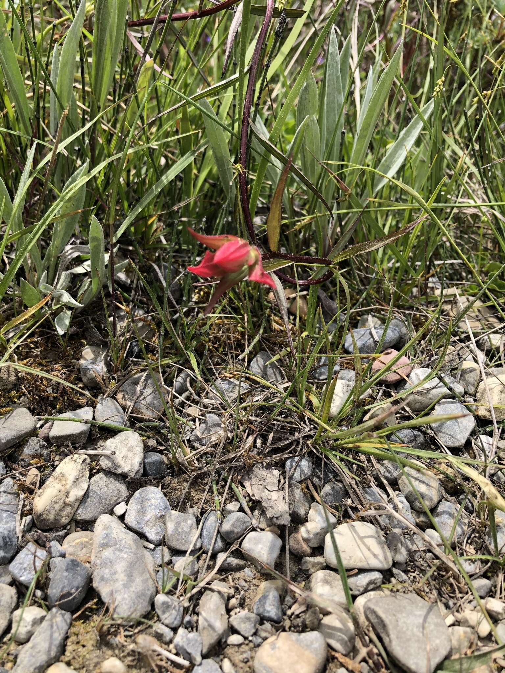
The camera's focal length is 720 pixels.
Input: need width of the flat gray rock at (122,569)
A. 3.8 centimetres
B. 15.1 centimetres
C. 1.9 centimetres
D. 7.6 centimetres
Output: A
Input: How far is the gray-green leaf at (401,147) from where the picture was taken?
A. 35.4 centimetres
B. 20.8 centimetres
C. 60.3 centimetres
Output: C
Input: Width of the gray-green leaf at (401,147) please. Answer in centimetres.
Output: 1.4 centimetres
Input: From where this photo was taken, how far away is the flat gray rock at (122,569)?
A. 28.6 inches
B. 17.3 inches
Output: B
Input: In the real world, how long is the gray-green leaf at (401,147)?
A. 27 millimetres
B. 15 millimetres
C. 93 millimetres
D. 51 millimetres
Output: C
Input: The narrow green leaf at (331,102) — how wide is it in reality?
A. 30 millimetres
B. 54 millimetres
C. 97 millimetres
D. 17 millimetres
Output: D
